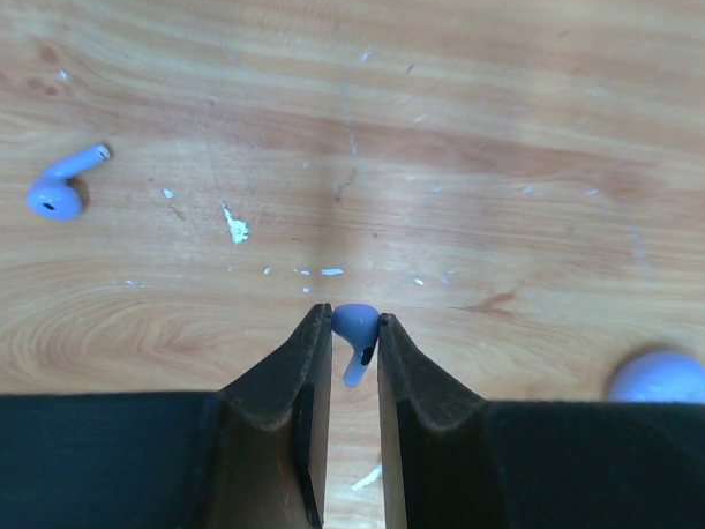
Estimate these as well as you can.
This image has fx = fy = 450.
- Between point (x=343, y=67) and point (x=562, y=209), what's closest to the camera?
= point (x=343, y=67)
- Between point (x=62, y=176) and point (x=554, y=230), what's closest to the camera?
= point (x=62, y=176)
- Tell me how far into the scene point (x=255, y=158) sits, measured from the camera. (in millimeters) Digits only.
= 171
